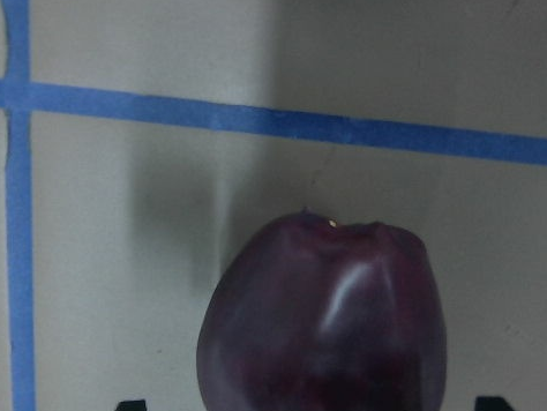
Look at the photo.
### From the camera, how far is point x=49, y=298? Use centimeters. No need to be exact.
Roughly 20 cm

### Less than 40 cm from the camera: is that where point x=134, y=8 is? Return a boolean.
True

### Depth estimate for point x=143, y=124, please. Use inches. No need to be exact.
Roughly 7 in

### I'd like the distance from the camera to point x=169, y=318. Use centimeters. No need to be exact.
Roughly 20 cm

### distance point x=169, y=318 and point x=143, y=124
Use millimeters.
Roughly 73 mm

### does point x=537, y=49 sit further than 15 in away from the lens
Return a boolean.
False

